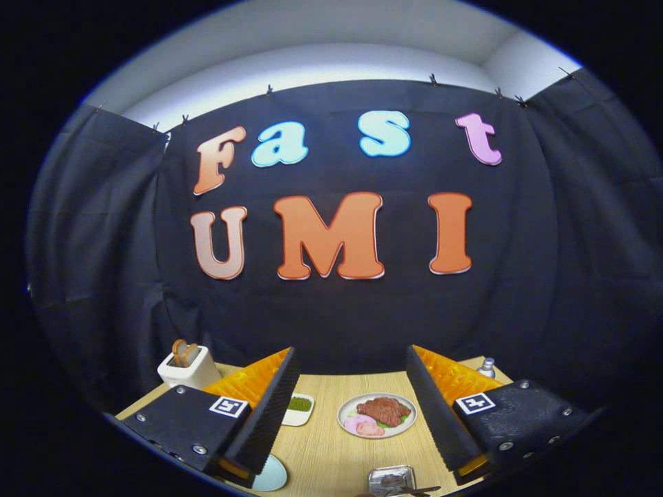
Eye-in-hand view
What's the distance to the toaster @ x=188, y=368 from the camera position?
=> 429 millimeters
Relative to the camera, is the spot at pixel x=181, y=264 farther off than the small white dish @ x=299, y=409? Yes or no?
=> yes
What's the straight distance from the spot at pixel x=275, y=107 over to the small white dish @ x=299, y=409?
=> 1257 millimeters
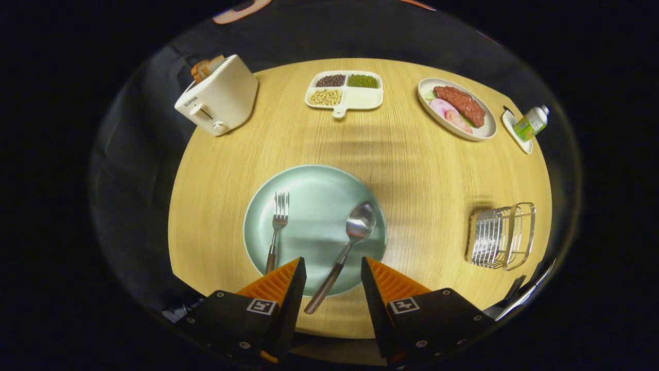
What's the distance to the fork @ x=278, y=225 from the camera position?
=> 246 millimeters
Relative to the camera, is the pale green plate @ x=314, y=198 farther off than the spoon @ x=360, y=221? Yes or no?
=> yes
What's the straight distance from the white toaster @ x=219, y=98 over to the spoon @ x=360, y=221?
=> 364 millimeters
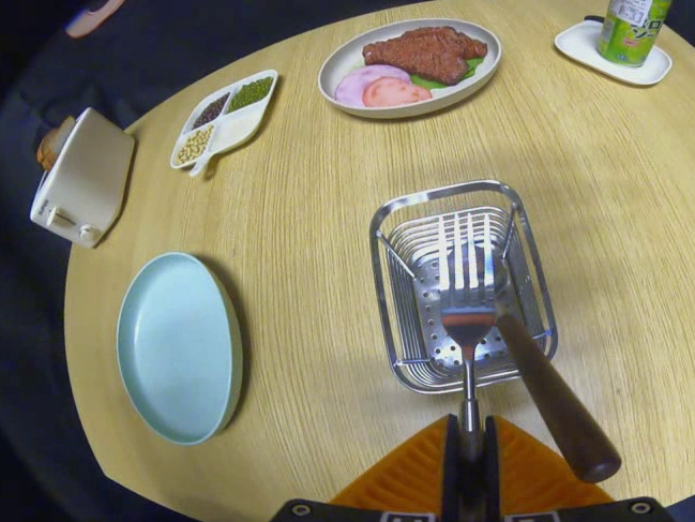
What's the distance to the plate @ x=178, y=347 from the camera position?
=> 336 millimeters
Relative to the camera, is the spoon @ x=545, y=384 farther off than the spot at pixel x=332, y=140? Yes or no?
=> no
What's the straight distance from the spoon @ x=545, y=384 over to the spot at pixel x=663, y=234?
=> 226 millimeters
